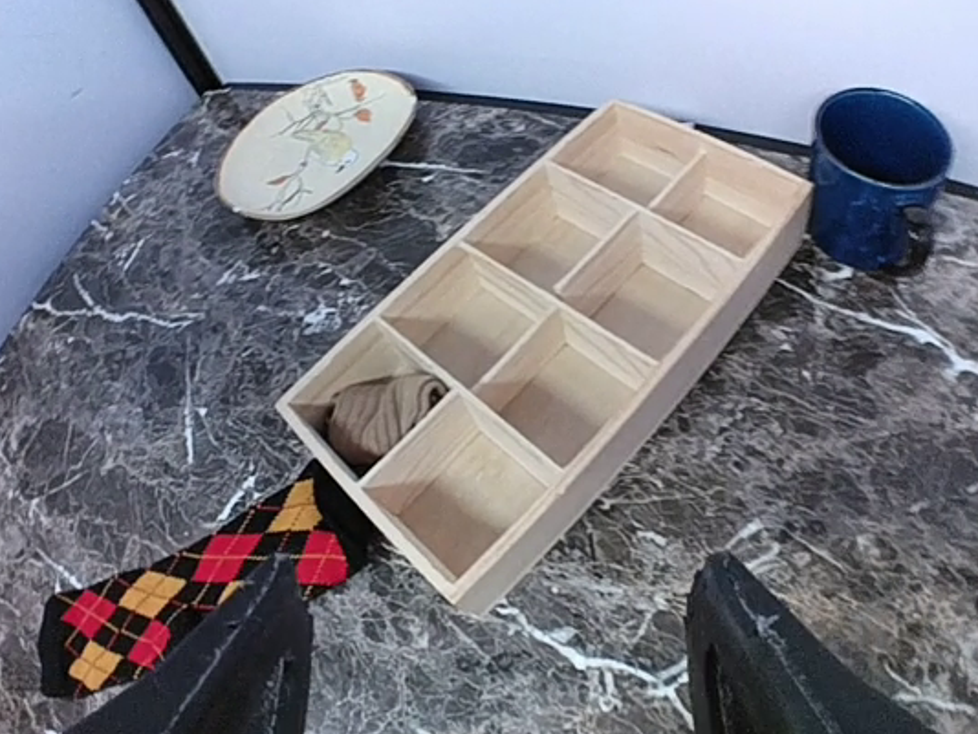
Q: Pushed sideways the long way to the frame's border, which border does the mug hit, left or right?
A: Left
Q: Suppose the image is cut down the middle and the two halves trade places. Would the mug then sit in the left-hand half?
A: Yes
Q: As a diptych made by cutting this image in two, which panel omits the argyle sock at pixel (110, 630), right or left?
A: Right
